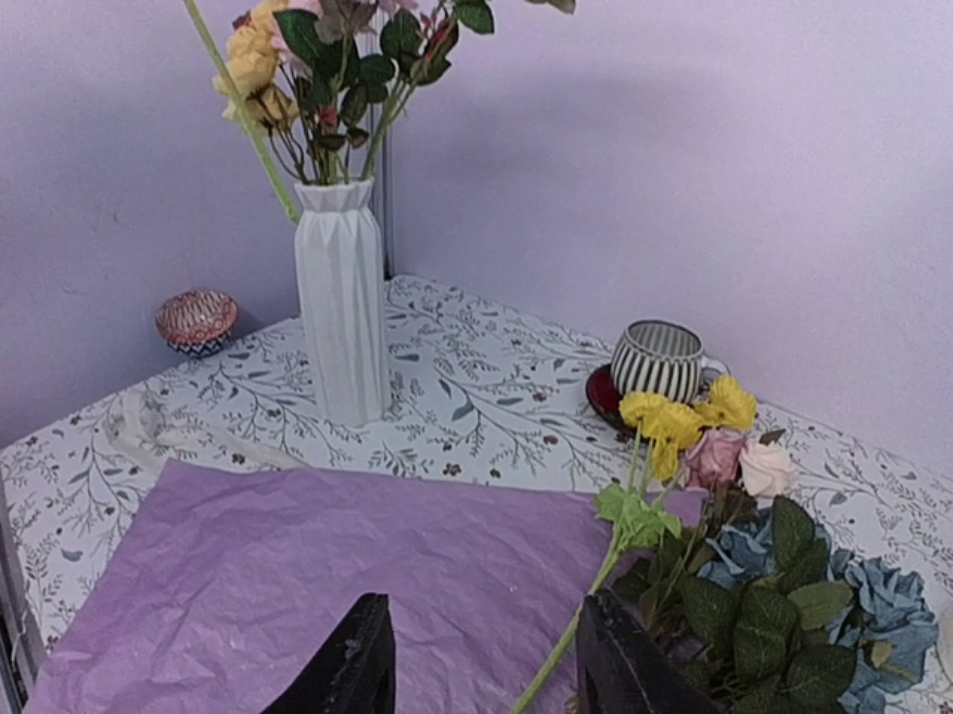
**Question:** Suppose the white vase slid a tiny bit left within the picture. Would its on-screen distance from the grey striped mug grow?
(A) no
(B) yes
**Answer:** (B) yes

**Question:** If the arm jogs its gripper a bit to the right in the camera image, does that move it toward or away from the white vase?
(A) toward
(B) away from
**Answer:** (B) away from

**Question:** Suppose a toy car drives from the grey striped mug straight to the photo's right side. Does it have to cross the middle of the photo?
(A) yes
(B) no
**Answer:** (B) no

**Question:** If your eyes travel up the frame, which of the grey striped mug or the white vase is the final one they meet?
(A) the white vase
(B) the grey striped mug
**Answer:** (A) the white vase

